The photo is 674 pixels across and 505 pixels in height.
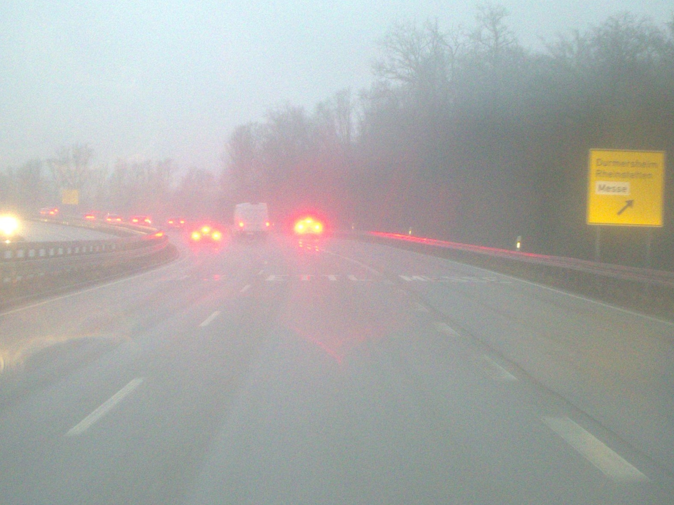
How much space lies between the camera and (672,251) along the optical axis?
142ft

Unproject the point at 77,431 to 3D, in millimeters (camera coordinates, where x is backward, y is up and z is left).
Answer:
(-10914, -1327, 1933)

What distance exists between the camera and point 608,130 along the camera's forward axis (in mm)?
43500

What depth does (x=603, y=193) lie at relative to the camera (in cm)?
4351

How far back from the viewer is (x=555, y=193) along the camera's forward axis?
43722mm

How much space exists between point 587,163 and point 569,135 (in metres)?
1.00

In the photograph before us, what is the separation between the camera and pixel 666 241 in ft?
143

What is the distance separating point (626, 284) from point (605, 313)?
3.43 feet

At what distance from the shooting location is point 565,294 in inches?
1724

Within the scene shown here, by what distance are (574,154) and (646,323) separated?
5421 millimetres

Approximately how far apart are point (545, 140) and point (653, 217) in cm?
389

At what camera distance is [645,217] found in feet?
143

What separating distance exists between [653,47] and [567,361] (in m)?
9.54

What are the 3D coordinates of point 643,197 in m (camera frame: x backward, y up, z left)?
(-43.47, 1.62, -9.08)

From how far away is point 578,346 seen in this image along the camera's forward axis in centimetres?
4372

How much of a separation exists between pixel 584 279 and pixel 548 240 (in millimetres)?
1577

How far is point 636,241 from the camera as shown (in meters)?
43.5

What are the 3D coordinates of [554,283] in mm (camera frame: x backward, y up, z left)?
(-43801, -933, -6508)
